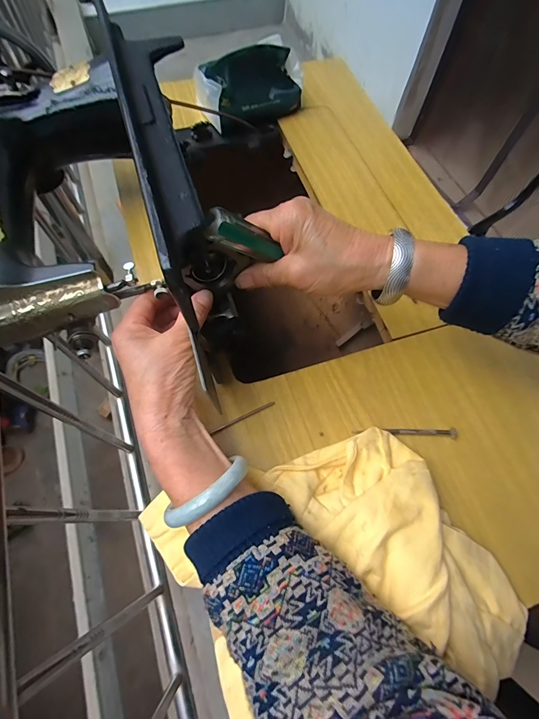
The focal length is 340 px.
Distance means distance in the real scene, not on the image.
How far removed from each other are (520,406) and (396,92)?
158.9 cm

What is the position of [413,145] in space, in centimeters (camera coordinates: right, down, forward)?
(63.2, -94.1, 151.2)

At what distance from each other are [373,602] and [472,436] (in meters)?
0.189

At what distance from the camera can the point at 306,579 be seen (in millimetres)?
221

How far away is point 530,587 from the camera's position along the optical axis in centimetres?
28.7

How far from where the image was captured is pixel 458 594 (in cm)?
26.4

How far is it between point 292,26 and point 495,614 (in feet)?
8.575

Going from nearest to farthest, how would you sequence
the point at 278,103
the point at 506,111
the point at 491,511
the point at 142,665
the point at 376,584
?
the point at 376,584 → the point at 491,511 → the point at 278,103 → the point at 142,665 → the point at 506,111

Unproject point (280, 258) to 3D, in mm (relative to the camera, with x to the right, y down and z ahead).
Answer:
(9, -84, 286)

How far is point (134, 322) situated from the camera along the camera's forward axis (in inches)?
11.08

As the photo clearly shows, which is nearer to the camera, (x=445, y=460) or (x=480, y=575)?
(x=480, y=575)

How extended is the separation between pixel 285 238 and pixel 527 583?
34.8 centimetres

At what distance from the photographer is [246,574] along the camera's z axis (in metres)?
0.218

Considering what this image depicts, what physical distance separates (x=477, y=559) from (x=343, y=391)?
7.06 inches

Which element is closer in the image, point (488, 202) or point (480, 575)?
point (480, 575)

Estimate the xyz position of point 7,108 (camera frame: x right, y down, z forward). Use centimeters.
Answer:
(-25.9, -24.8, 34.0)

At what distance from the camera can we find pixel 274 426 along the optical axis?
34.1 centimetres

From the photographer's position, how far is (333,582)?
23.0cm

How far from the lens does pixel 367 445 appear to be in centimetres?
31.9

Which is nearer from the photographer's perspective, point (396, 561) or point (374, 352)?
point (396, 561)

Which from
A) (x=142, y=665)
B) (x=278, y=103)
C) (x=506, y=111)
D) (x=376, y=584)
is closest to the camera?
(x=376, y=584)

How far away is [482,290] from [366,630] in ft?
0.845

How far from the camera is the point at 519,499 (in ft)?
1.045
